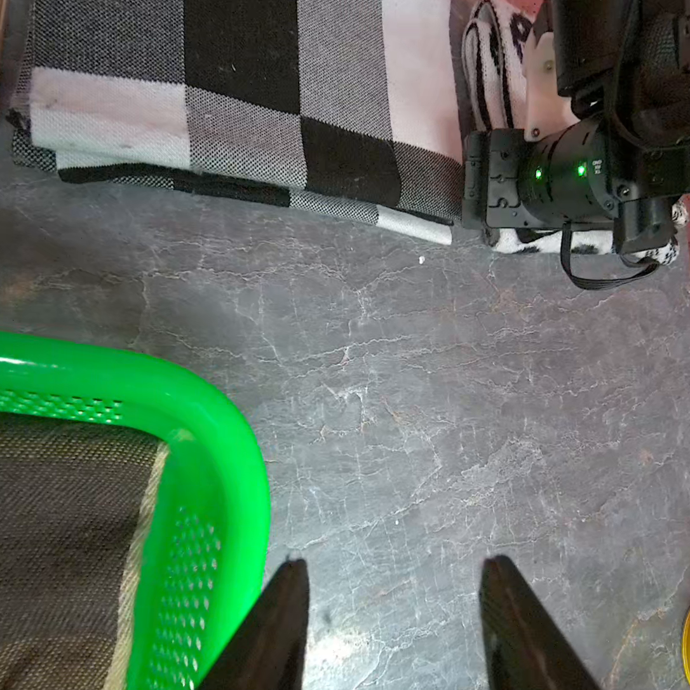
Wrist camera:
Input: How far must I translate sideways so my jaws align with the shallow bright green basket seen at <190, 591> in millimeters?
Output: left by 97 millimetres
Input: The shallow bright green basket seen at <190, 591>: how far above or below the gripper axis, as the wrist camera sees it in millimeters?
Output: down by 104 millimetres
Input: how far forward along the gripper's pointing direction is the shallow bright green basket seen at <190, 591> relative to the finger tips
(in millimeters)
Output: ~67 millimetres
